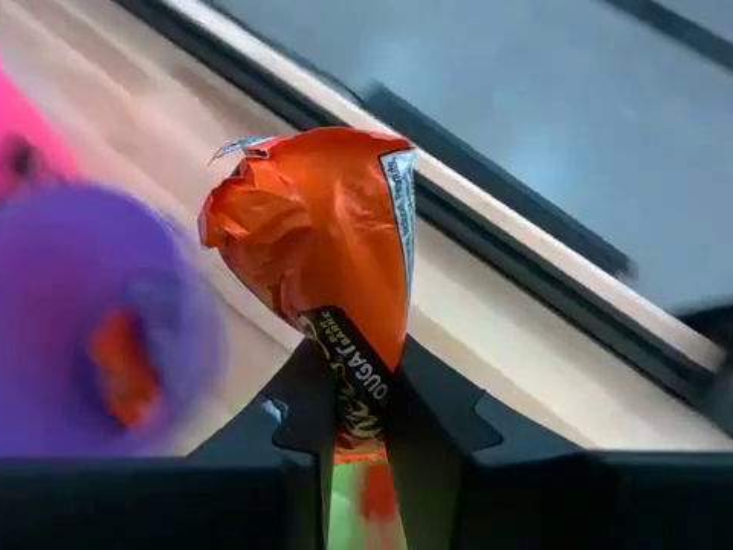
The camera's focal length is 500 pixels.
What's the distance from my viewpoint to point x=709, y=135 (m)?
1.287 meters
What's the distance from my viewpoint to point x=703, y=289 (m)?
1.186 meters
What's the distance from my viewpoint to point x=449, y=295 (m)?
0.341 meters
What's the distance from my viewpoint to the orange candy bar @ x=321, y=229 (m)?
0.076 meters
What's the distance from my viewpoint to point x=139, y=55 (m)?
0.387 meters
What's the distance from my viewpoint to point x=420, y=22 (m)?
1.368 meters
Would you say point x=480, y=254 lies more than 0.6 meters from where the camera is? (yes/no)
no
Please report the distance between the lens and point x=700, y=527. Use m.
0.040 meters
